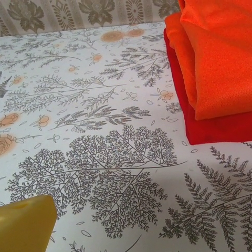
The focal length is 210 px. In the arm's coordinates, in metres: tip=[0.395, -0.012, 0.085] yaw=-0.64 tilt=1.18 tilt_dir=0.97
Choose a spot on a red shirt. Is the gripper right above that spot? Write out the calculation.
Red shirt: pixel (238, 126)
Spot straight below the gripper: (165, 242)
Error right in the image ≈ 0.071 m
Error up in the image ≈ 0.089 m
Image right, in the arm's axes = (cos(yaw), sin(yaw)) = (cos(-0.64), sin(-0.64)) = (0.802, -0.597)
Image up, in the arm's axes = (-sin(yaw), cos(yaw)) = (0.597, 0.802)
Move = error right · image right + error up · image up = 0.071 · (0.802, -0.597) + 0.089 · (0.597, 0.802) = (0.110, 0.029) m
Goal = tip + move = (0.395, -0.012) + (0.110, 0.029) = (0.505, 0.017) m
Distance to move = √(0.110² + 0.029²) = 0.114 m
Lined up (within 0.02 m)? 0.114 ≥ 0.02, so no
